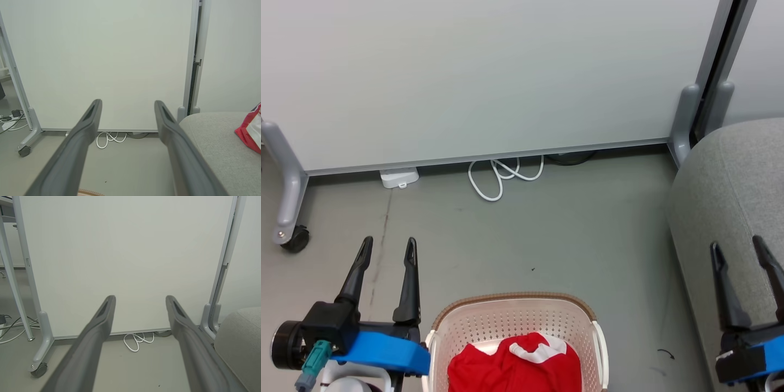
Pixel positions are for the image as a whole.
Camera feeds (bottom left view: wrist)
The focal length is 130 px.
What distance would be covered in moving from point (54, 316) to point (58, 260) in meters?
0.300

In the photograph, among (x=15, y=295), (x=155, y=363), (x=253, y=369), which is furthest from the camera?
(x=15, y=295)

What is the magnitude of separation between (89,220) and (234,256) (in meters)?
0.789

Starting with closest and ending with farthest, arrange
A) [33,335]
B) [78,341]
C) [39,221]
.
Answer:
[78,341], [39,221], [33,335]

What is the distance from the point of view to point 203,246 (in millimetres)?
660

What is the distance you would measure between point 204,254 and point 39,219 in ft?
2.615

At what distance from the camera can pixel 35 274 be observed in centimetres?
65.6

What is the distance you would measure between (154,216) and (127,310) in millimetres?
501

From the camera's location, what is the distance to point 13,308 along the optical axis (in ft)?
4.191

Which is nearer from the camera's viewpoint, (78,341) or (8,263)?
(78,341)

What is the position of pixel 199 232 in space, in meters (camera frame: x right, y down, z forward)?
(0.347, -0.315, 0.627)

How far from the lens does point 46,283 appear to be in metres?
0.677

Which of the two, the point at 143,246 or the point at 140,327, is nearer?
the point at 143,246

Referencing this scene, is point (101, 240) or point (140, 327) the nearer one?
point (101, 240)

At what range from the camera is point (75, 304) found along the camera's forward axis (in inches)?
28.82

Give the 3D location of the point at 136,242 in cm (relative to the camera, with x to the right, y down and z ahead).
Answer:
(3.0, -24.7, 63.0)

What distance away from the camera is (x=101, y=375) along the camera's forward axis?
2.137 feet

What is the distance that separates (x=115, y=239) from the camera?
618 millimetres

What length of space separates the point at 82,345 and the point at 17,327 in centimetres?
125.9

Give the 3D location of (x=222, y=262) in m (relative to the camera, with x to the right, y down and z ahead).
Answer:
(0.539, -0.185, 0.710)

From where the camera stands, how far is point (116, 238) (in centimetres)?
61.7

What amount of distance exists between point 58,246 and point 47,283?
19.4 centimetres

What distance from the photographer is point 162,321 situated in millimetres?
827
